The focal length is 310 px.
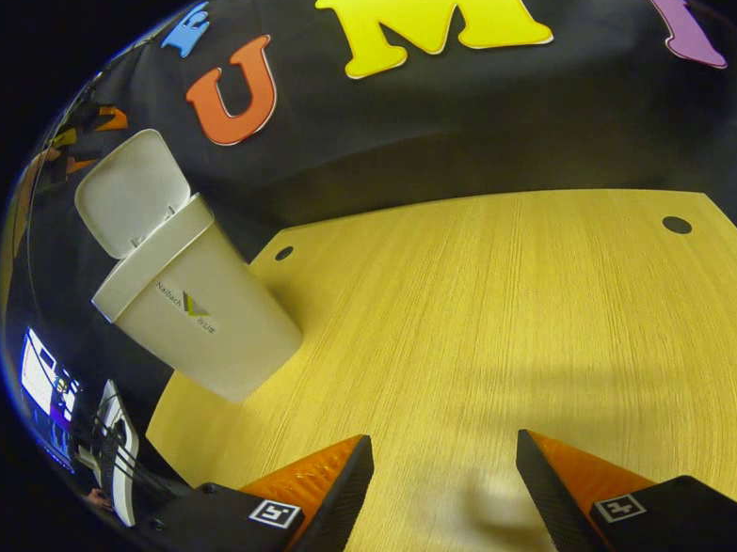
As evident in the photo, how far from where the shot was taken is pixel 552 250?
1.237 feet

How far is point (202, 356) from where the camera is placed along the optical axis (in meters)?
0.350

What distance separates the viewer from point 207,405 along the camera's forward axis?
17.48 inches

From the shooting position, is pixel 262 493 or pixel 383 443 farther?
pixel 383 443

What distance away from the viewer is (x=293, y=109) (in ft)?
1.754

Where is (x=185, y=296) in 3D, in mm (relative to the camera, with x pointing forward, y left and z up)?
(314, 224, -20)

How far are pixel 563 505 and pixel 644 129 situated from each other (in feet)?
1.947

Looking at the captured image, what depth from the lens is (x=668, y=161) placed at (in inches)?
11.73

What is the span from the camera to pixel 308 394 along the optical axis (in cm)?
36.9

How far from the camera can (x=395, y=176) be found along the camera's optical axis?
59.1 centimetres

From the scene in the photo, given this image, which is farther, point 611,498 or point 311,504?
point 311,504

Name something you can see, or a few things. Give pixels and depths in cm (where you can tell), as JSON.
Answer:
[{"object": "bin", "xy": [202, 320], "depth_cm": 33.6}, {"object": "raised lid", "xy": [130, 191]}]

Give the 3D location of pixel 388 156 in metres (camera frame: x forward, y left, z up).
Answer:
(0.557, -0.026, 0.269)

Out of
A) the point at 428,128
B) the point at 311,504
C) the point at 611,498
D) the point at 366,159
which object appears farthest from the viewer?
the point at 366,159

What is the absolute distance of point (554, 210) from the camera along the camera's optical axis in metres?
0.446

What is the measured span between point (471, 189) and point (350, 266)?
294 millimetres

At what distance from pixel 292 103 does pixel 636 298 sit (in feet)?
2.352

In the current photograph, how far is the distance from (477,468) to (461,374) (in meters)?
0.119
